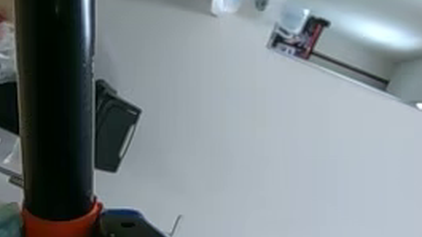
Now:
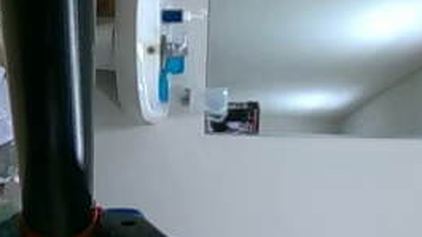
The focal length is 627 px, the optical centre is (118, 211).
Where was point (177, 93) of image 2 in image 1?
out of view
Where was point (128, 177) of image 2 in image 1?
[170, 63]
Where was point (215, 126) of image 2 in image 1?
[278, 39]
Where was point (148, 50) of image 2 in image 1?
out of view
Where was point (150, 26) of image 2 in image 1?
out of view
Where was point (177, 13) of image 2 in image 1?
out of view
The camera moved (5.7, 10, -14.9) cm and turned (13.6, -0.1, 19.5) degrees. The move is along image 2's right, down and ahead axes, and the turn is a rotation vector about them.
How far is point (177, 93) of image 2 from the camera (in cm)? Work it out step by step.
Match in image 1: out of view, so can't triangulate
Estimated depth: about 240.4 cm
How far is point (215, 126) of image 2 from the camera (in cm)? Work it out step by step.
Match in image 1: (278, 39)
Lens distortion: small
With the camera's turn undone = (278, 39) rotated by (-13.6, 0.1, -19.5) degrees = (233, 148)
Shift in y = 148 - 126 = 22 px
Pixels from centre = 148 - 211 = -63 px
Depth = (focal length * move down - pixels from centre * move ahead) / shift = (627 * 10 - (-63) * (-14.9)) / 22 = (6270 - 938.7) / 22 = 5331.3 / 22 = 242.3 cm
